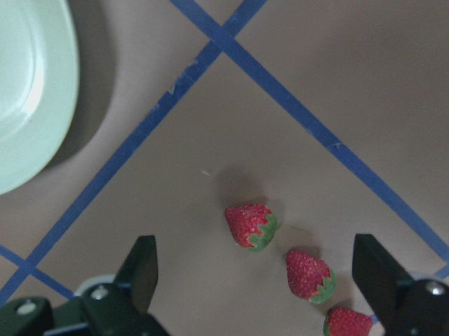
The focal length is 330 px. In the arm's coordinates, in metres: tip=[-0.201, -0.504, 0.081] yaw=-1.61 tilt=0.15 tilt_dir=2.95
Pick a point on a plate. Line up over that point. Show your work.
Plate: pixel (31, 84)
Going straight down, the gripper lands at: (251, 184)
Offset right in the image ~ -0.135 m
Offset up in the image ~ 0.073 m
Image right, in the arm's axes = (cos(yaw), sin(yaw)) = (cos(-1.61), sin(-1.61)) = (-0.039, -0.999)
Image up, in the arm's axes = (-sin(yaw), cos(yaw)) = (0.999, -0.039)
Move = offset right * image right + offset up * image up = -0.135 * (-0.039, -0.999) + 0.073 * (0.999, -0.039) = (0.078, 0.132) m
Goal = tip + move = (-0.201, -0.504) + (0.078, 0.132) = (-0.123, -0.372) m
Length of the move = sqrt(0.078**2 + 0.132**2) = 0.153 m
Already lined up (within 0.02 m)? 0.153 >= 0.02, so no
